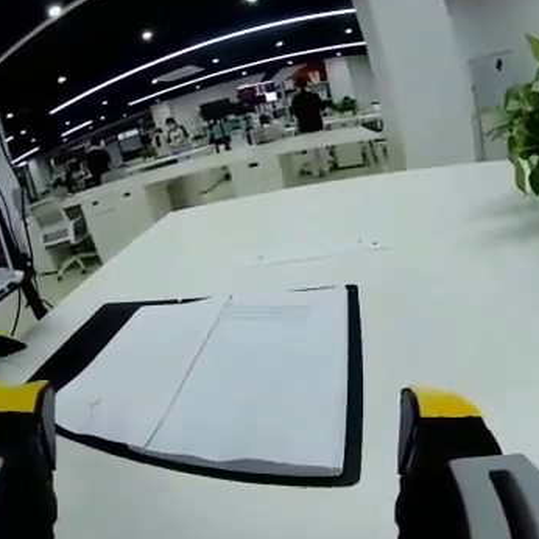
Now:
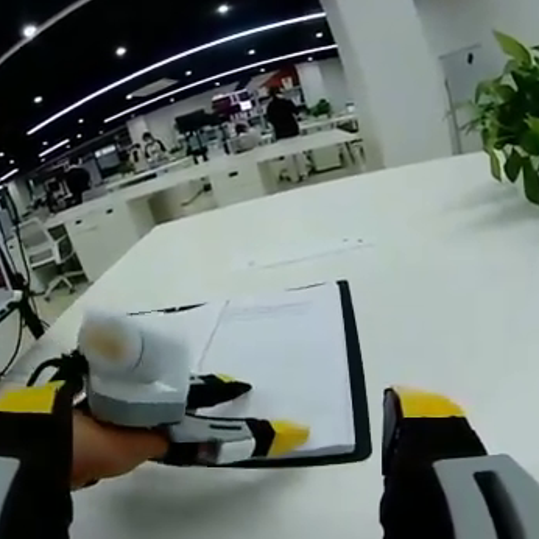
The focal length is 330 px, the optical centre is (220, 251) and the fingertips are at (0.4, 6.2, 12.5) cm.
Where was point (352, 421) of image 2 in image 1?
[344, 440]
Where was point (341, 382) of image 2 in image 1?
[339, 393]
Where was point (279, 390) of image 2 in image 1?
[274, 395]
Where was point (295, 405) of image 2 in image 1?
[288, 414]
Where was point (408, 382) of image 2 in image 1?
[425, 383]
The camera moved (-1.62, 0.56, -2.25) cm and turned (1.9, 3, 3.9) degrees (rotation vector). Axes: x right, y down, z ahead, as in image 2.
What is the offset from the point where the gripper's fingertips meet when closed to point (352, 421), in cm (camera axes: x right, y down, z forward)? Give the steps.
In image 1: (344, 440)
Lens distortion: too large to triangulate
Depth ~ 25.4 cm
Right of the camera ~ 12.1 cm
Down from the camera ~ 15.5 cm
Offset = (right, down, depth) - fingertips = (12.1, 15.5, 25.4) - (0.4, 6.2, 12.5) = (11.7, 9.3, 12.9) cm
Would closing now pinch that exact spot? no
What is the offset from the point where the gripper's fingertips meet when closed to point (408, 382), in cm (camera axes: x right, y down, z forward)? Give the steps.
In image 1: (425, 383)
Lens distortion: too large to triangulate
Depth ~ 27.8 cm
Right of the camera ~ 19.3 cm
Down from the camera ~ 13.4 cm
Offset = (right, down, depth) - fingertips = (19.3, 13.4, 27.8) - (0.4, 6.2, 12.5) = (18.9, 7.2, 15.3) cm
Would closing now pinch that exact spot? no
